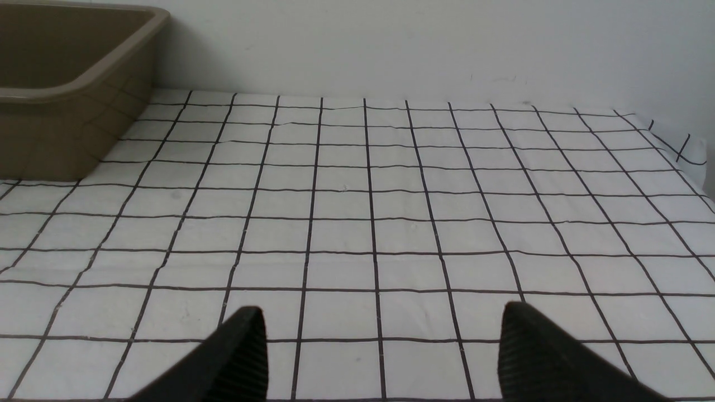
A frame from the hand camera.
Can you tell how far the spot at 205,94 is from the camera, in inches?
Estimated at 22.1 in.
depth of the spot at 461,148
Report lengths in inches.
Somewhere near 19.3 in.
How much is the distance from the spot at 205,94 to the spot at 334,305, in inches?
13.5 in
